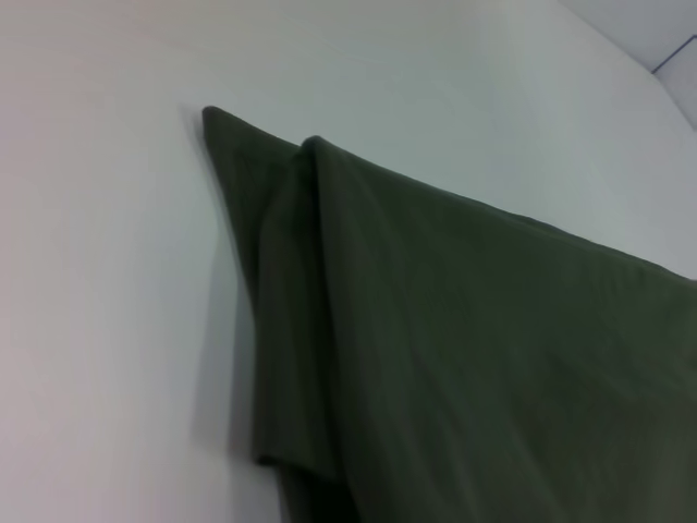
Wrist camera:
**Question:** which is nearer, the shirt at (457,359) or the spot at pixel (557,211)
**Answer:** shirt at (457,359)

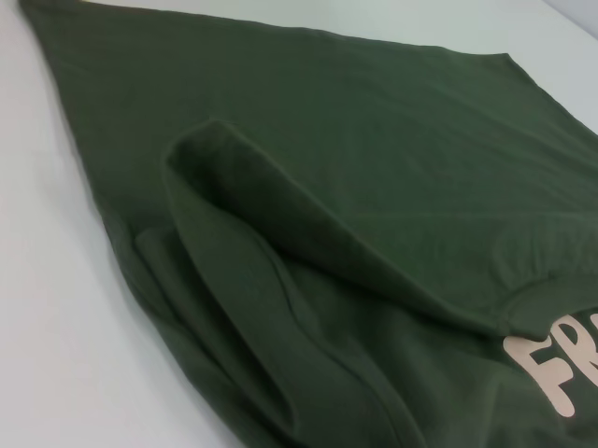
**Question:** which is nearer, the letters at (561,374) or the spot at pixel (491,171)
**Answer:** letters at (561,374)

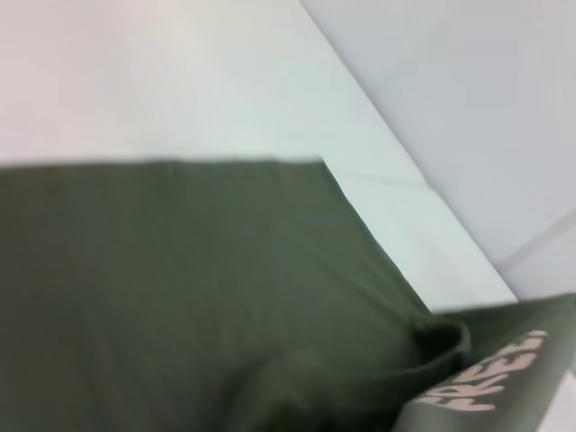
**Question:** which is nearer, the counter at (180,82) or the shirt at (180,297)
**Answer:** shirt

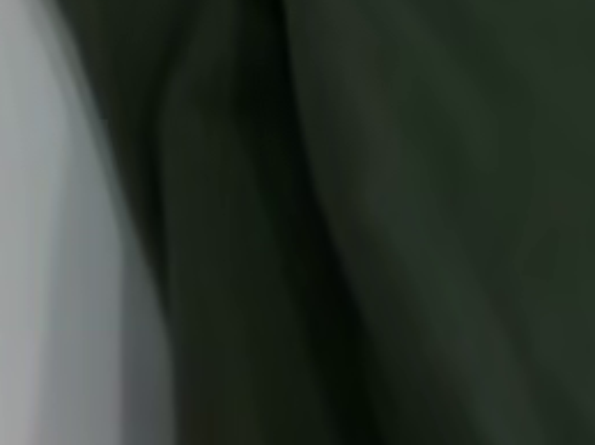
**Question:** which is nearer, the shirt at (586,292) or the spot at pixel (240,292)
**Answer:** spot at pixel (240,292)

